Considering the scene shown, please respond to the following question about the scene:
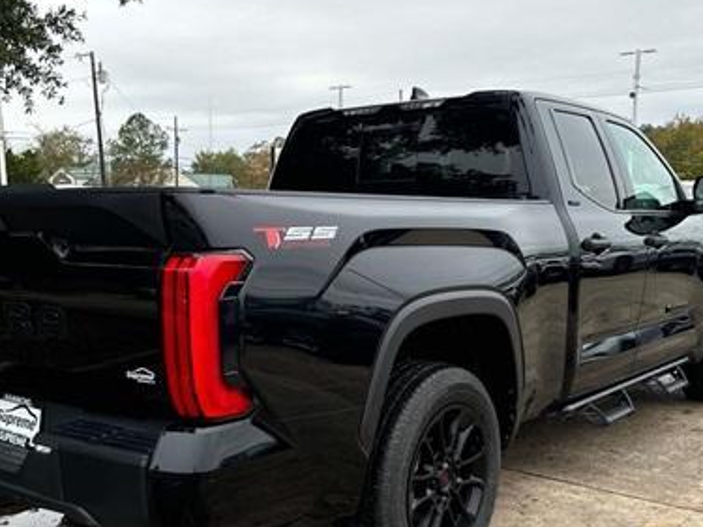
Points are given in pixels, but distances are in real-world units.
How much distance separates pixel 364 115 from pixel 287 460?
2374 mm

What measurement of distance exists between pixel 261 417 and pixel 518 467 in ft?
8.61

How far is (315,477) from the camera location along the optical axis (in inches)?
106

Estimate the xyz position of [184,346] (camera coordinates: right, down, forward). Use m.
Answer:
(-0.44, 0.22, 2.30)

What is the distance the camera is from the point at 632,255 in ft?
14.9

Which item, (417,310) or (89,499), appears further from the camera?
(417,310)

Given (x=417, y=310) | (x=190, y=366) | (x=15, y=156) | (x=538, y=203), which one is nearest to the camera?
(x=190, y=366)

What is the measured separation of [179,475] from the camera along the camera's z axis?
7.54ft

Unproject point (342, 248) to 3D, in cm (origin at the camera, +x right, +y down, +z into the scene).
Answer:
(-3, -4, 274)

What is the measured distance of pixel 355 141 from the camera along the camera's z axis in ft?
14.9

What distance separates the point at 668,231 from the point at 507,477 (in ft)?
5.57

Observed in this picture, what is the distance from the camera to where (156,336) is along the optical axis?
7.66 feet

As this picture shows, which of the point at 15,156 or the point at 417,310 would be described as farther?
the point at 15,156

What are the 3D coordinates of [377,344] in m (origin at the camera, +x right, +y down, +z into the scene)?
(0.08, 0.26, 2.80)

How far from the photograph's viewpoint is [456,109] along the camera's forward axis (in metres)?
4.20

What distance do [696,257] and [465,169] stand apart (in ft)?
6.81

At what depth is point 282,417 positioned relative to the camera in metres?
2.53

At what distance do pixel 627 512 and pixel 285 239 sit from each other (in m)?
2.43

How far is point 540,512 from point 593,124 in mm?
2027

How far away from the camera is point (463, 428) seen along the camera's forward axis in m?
3.35

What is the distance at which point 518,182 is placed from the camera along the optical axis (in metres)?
4.03

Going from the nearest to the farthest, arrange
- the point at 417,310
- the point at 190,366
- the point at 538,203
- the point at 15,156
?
the point at 190,366 < the point at 417,310 < the point at 538,203 < the point at 15,156
